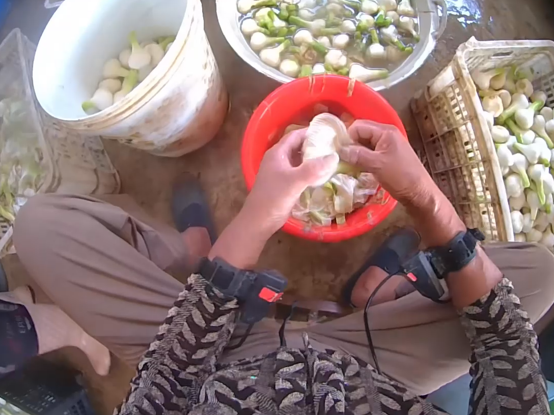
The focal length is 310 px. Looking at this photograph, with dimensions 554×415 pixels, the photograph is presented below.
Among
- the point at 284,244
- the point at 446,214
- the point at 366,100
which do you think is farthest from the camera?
the point at 284,244

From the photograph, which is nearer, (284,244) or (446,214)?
(446,214)

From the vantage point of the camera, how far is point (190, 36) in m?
0.393

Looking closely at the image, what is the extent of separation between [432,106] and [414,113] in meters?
0.103

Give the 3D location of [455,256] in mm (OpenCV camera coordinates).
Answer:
(196, 58, 303)

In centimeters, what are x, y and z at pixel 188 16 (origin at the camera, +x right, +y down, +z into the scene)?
(-13.2, -26.8, 37.1)

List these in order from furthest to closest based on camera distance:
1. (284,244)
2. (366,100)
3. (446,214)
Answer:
(284,244) > (366,100) > (446,214)

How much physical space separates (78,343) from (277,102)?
81.0 centimetres

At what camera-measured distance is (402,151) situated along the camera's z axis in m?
0.316

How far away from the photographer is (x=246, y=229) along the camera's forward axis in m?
0.340

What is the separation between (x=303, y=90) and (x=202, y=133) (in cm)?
25.4

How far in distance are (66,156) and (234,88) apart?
1.536ft

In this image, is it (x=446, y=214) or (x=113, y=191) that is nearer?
(x=446, y=214)

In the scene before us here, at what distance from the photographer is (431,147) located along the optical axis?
2.311 feet

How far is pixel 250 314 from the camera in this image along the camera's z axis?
345 mm

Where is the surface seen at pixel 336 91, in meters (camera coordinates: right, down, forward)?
(0.106, -0.209, 0.528)

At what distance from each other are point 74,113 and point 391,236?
74.3 cm

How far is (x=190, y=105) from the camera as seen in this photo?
52.3 cm

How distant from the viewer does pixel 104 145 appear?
2.547 ft

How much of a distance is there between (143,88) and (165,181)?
0.409 meters

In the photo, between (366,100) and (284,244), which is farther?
(284,244)

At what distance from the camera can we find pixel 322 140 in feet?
1.137

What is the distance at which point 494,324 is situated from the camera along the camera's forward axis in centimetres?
28.2
